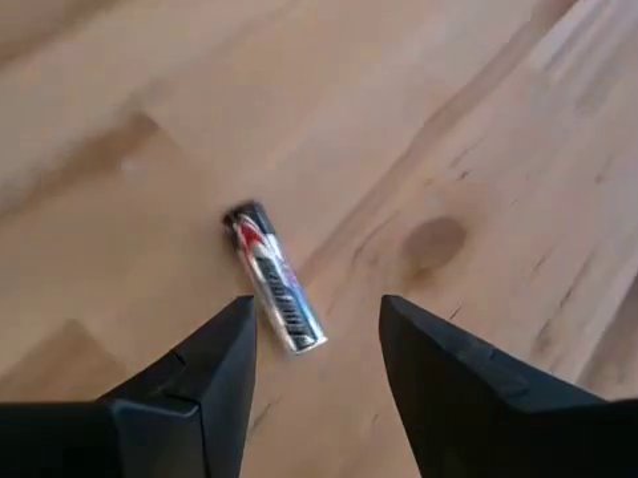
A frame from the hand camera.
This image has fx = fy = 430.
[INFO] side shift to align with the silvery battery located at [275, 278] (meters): 0.013 to the left
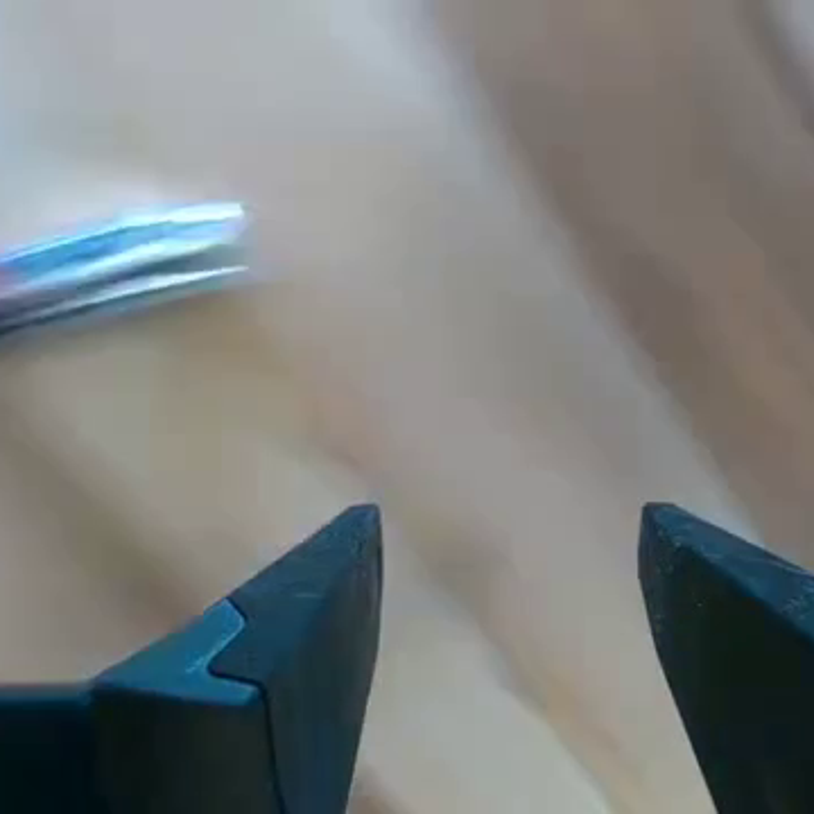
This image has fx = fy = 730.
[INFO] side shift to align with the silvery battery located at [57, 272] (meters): 0.075 to the left
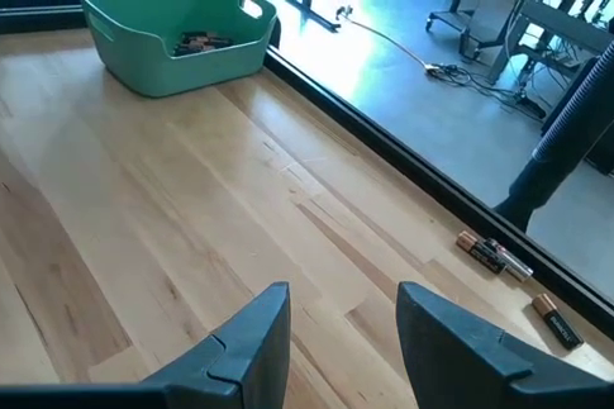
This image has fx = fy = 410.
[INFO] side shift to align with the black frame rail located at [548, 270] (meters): 0.208 to the right
